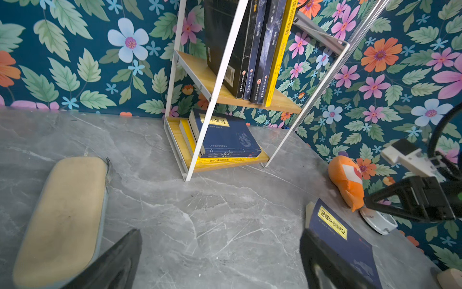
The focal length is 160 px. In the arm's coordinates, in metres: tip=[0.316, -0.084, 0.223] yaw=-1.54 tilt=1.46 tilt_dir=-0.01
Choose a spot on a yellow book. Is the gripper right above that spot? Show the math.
Yellow book: pixel (273, 78)
Spot straight below the gripper: below the image
Offset right in the image: about 0.079 m
Offset up in the image: about 0.246 m
Image right, in the arm's axes = (cos(yaw), sin(yaw)) = (cos(-1.54), sin(-1.54)) = (0.031, -1.000)
Image up, in the arm's axes = (-sin(yaw), cos(yaw)) = (1.000, 0.031)
Move = offset right * image right + offset up * image up = 0.079 * (0.031, -1.000) + 0.246 * (1.000, 0.031) = (0.248, -0.071) m
Target = tip + move = (0.316, -0.084) + (0.248, -0.071) = (0.564, -0.155) m
Distance to move = sqrt(0.248^2 + (-0.071)^2) = 0.258 m
Lined up (within 0.02 m)? 0.258 >= 0.02, so no
